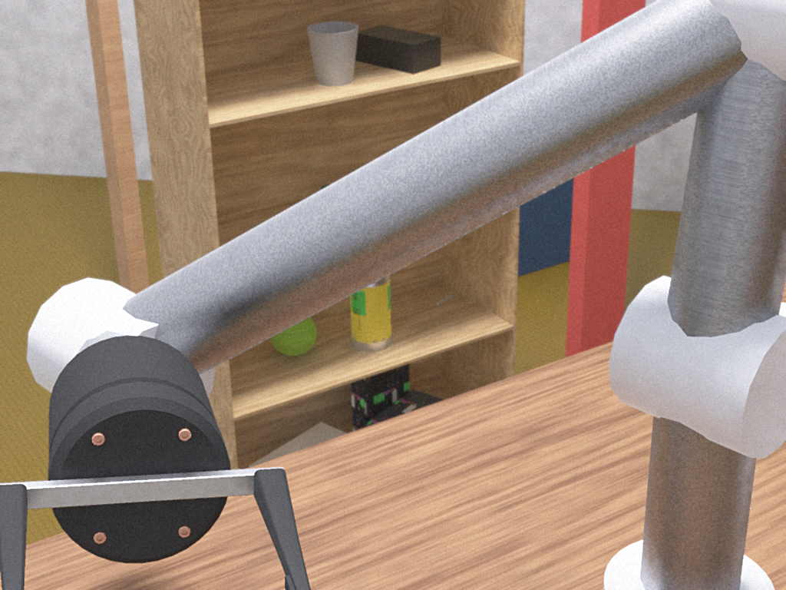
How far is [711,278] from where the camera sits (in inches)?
22.39

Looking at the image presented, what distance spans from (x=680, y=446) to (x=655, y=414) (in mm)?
20

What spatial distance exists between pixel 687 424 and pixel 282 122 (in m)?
1.332

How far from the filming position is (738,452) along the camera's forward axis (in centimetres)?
60.1

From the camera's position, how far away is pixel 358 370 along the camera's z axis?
186.6cm

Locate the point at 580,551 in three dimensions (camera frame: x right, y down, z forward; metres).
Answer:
(0.112, 0.153, 0.745)

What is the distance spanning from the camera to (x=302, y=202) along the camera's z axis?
0.612 m

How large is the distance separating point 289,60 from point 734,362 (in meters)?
1.346

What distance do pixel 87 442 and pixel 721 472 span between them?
301 millimetres

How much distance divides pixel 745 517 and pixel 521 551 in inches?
6.35

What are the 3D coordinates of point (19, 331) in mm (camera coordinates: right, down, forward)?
(-886, 86, 2960)

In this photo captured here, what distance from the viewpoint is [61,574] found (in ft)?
2.406

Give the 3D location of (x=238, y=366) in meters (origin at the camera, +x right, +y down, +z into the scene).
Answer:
(-0.234, 0.107, 1.885)

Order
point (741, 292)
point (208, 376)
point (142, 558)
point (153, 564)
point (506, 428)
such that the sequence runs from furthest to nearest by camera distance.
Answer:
point (506, 428)
point (153, 564)
point (208, 376)
point (741, 292)
point (142, 558)

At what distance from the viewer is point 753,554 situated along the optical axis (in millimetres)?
739

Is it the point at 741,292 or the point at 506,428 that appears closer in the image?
the point at 741,292

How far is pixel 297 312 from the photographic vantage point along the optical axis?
2.006 feet

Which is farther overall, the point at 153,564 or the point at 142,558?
the point at 153,564

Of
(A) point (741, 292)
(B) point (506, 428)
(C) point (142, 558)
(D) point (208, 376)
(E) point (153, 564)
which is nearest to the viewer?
(C) point (142, 558)

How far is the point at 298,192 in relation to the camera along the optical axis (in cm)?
191.3

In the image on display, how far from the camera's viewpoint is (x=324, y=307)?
2.031 feet

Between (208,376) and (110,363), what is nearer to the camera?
(110,363)

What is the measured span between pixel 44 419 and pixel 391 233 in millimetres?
2158
